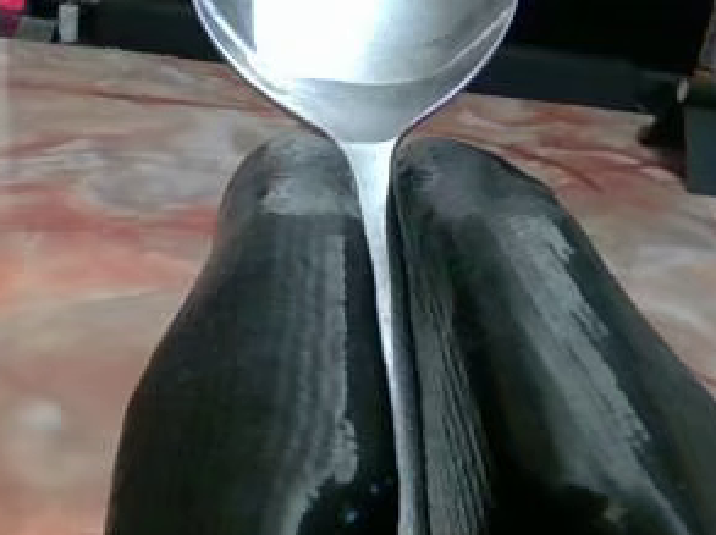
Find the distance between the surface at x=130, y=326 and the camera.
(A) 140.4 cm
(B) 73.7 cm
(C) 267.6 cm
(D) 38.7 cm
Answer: D
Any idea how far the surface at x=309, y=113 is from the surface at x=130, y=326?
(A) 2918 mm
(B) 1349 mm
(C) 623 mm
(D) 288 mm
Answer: D
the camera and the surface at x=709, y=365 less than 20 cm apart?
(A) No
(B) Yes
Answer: A
